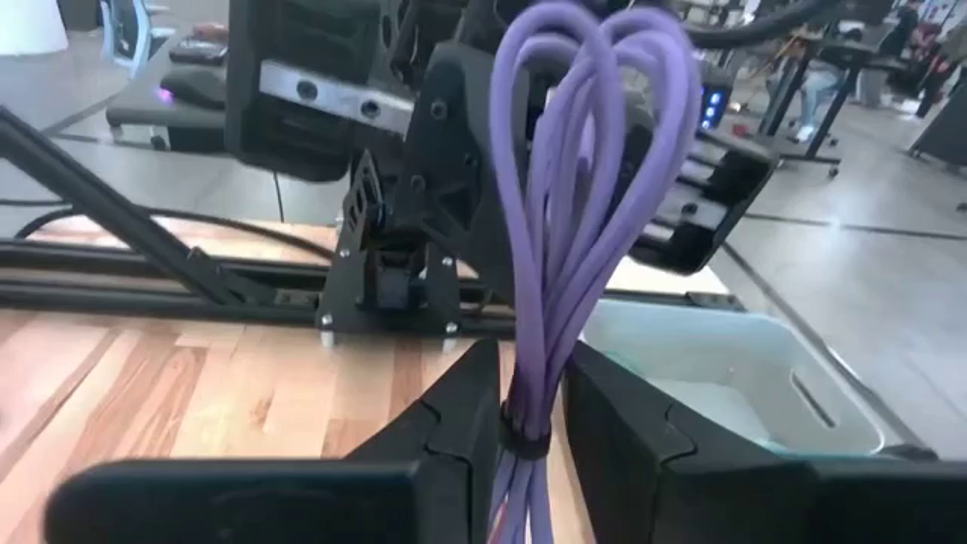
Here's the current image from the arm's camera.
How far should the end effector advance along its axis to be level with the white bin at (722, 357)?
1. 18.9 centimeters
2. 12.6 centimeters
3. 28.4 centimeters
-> 3
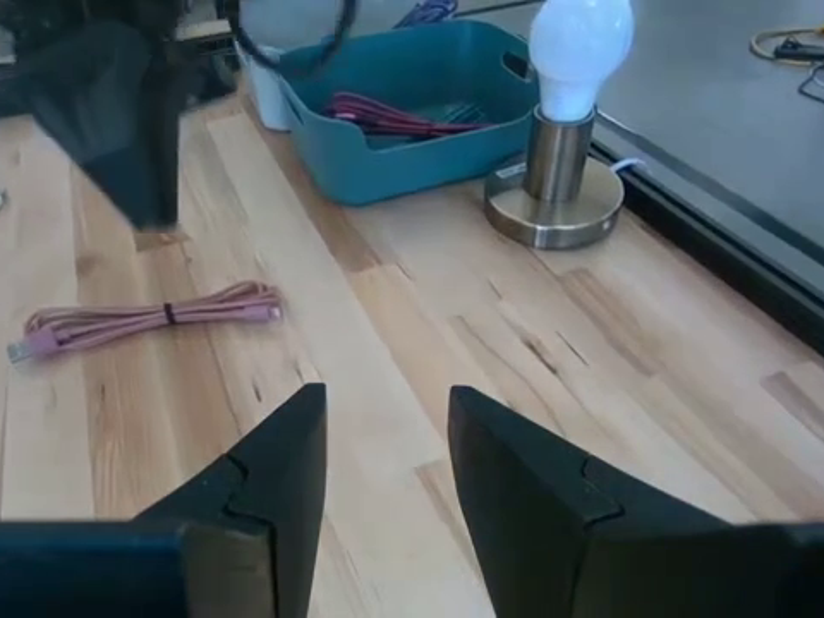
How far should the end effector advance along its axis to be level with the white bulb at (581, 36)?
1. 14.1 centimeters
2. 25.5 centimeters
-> 2
